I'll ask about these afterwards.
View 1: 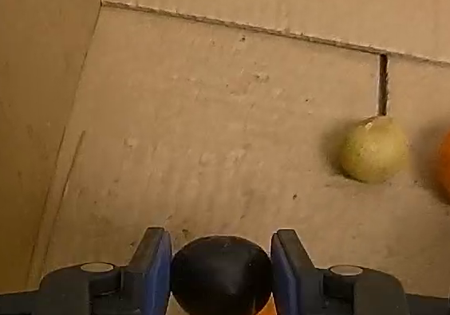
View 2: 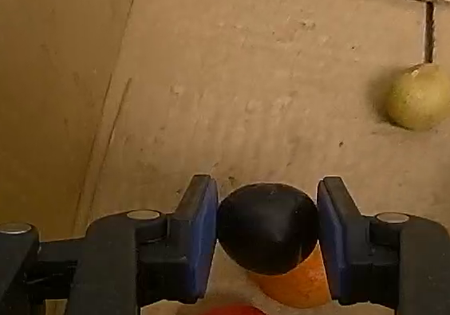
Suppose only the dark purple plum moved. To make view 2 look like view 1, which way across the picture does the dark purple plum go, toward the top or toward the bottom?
toward the bottom
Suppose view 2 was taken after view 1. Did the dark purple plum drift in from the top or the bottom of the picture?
the bottom
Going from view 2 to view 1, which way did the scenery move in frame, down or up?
down
